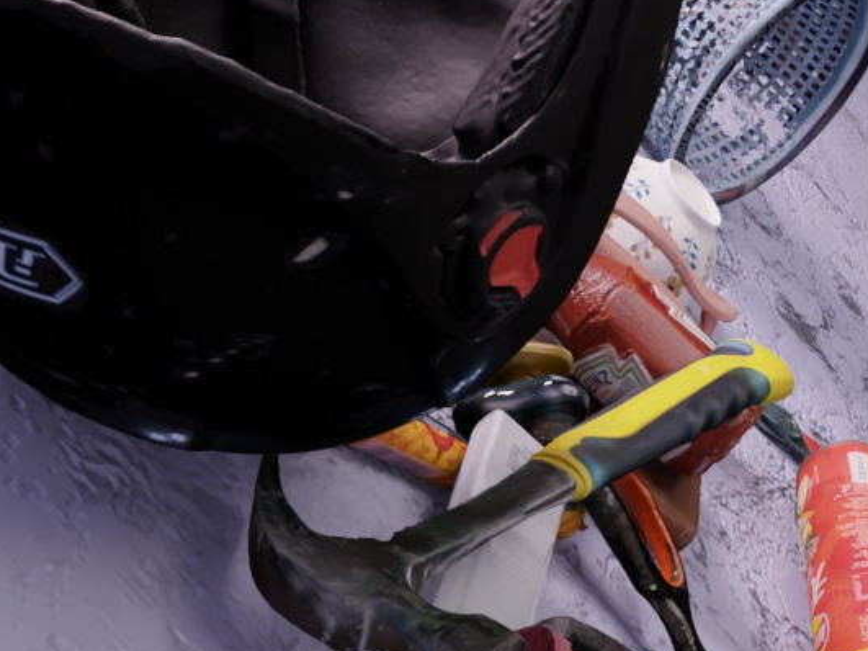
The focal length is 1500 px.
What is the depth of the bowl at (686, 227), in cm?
100.0
